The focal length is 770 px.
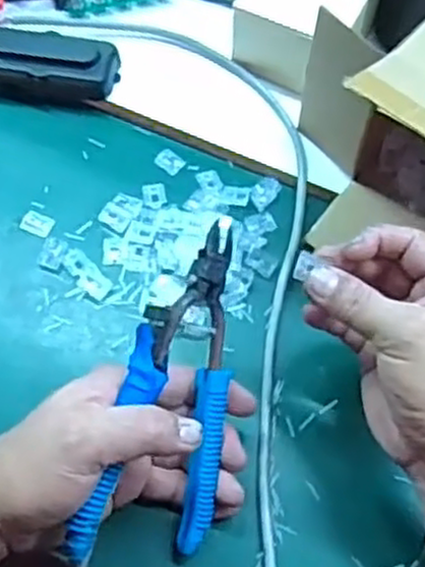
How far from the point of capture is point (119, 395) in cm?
41.9

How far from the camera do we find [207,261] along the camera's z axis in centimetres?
43.9

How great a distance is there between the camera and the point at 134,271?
1.771ft

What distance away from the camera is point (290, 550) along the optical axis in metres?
0.459

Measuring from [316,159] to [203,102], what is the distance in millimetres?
104

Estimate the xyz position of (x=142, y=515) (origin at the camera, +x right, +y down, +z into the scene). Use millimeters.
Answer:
(-40, 135, 460)

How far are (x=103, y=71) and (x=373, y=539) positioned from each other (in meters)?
0.386

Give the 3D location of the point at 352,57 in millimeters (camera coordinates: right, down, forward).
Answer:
(92, -148, 496)

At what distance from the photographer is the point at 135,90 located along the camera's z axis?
1.993 feet

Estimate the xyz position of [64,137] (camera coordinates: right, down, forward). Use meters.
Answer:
(-0.113, -0.112, 0.591)

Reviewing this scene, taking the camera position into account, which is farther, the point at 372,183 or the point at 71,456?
the point at 372,183

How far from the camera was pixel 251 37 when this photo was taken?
0.586m

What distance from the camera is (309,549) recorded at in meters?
0.460

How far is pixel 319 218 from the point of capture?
55.7 centimetres

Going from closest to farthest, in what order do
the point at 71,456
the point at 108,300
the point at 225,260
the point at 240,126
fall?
the point at 71,456 < the point at 225,260 < the point at 108,300 < the point at 240,126

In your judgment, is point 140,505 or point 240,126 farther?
point 240,126

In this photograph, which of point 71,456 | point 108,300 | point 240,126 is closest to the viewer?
point 71,456

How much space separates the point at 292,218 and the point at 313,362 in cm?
10.8

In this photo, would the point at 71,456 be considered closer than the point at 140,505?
Yes

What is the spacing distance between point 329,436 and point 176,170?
0.227 m

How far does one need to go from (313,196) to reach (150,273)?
0.436 ft

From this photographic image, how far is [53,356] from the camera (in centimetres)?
51.8

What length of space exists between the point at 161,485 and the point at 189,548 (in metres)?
0.039
